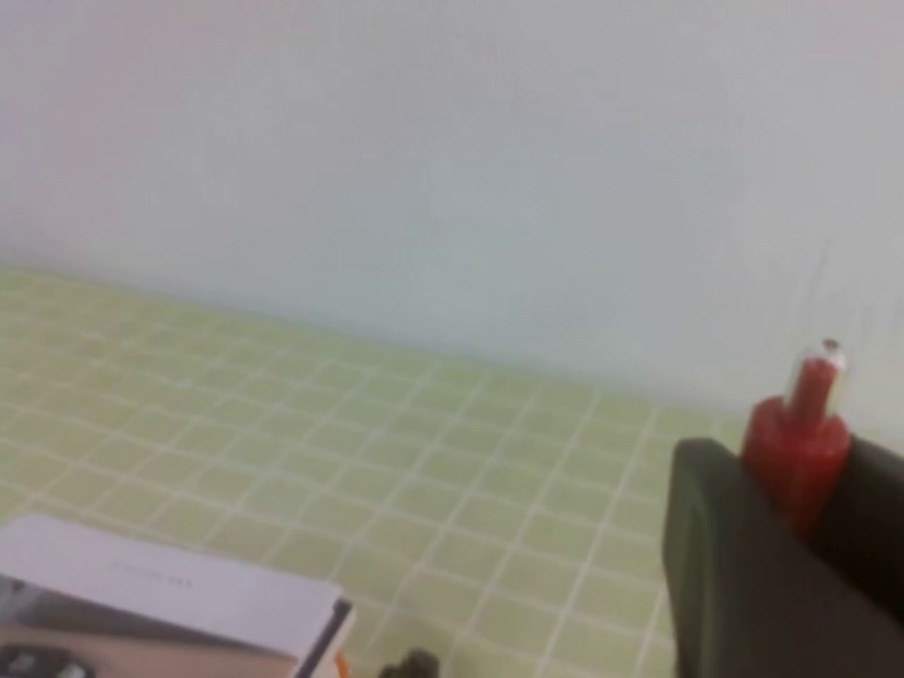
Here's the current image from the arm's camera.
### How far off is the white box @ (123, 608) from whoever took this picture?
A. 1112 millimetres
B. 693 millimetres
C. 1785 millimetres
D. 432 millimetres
D

